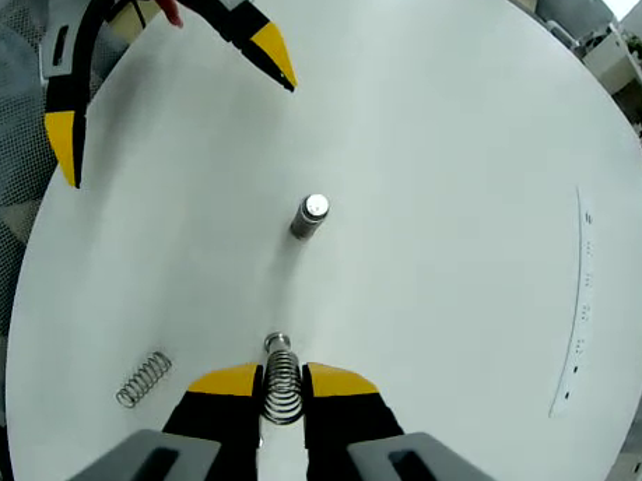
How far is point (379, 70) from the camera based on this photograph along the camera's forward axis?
9.98 inches

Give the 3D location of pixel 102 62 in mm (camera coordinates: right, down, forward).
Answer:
(-223, -188, 203)

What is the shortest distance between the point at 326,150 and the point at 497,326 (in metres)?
0.219

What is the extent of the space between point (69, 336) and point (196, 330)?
0.114m

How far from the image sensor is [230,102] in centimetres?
21.8

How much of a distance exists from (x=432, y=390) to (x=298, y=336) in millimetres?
124

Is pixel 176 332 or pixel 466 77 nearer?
pixel 176 332

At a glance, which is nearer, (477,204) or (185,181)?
(185,181)

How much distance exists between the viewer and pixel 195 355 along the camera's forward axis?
0.181m

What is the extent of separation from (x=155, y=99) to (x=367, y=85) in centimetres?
19.2

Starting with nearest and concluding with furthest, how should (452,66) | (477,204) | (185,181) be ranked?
(185,181) → (477,204) → (452,66)

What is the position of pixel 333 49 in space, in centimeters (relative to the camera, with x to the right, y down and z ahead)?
(1.8, -18.7, 24.8)

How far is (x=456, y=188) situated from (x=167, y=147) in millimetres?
249

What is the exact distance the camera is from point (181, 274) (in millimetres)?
189

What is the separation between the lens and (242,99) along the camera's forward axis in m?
0.221

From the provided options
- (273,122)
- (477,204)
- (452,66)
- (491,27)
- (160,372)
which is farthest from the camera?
(491,27)

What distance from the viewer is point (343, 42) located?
253mm

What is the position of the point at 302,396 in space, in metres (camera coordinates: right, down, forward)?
(-0.005, 0.058, 0.099)

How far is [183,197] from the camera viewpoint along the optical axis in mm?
198

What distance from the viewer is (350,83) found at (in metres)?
0.243

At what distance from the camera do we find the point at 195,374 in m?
0.179

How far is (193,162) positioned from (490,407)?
0.343m
